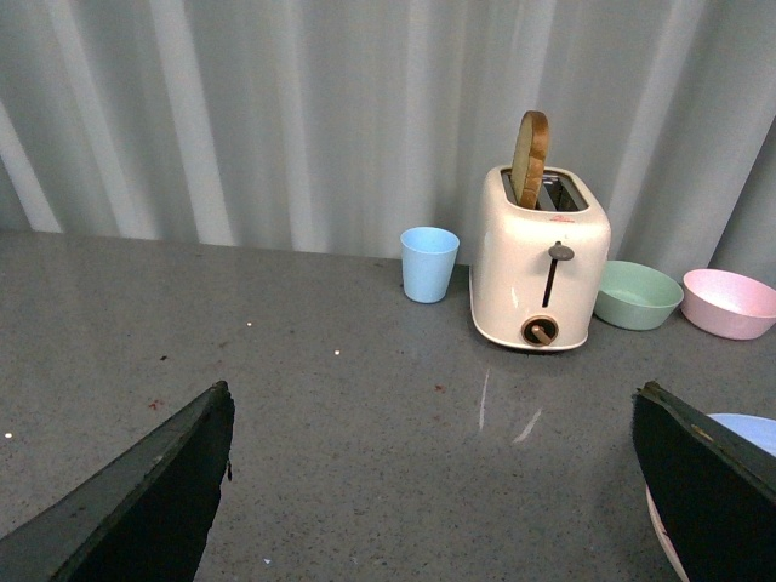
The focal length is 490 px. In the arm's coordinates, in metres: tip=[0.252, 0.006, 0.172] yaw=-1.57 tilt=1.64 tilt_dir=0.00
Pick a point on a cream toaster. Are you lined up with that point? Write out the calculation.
Cream toaster: at (540, 260)
Where the gripper would land if it went straight down: below the image
Error right in the image ≈ 0.149 m
Error up in the image ≈ 0.376 m
Image right, in the arm's axes = (cos(yaw), sin(yaw)) = (cos(-1.57), sin(-1.57)) = (0.001, -1.000)
Image up, in the arm's axes = (-sin(yaw), cos(yaw)) = (1.000, 0.001)
Move = error right × image right + error up × image up = 0.149 × (0.001, -1.000) + 0.376 × (1.000, 0.001) = (0.376, -0.149) m
New position = tip + move = (0.252, 0.006) + (0.376, -0.149) = (0.628, -0.143) m
Length of the move = √(0.376² + (-0.149)²) = 0.404 m
Lined up (within 0.02 m)? 0.404 ≥ 0.02, so no
